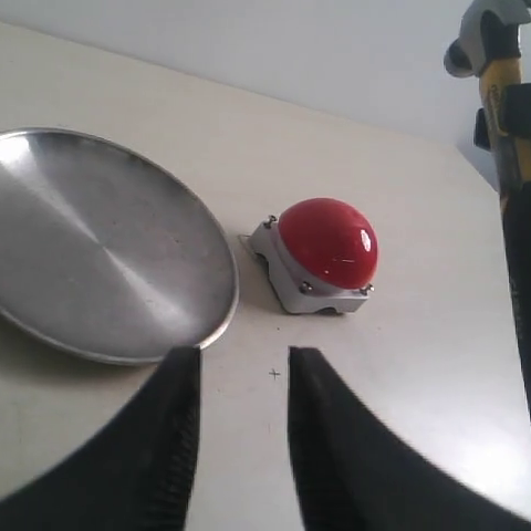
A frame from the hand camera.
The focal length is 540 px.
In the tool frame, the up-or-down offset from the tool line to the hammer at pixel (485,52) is 6 cm up.
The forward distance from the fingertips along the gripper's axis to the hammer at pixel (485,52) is 21 cm.
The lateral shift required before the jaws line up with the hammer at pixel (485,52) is 13 cm right.
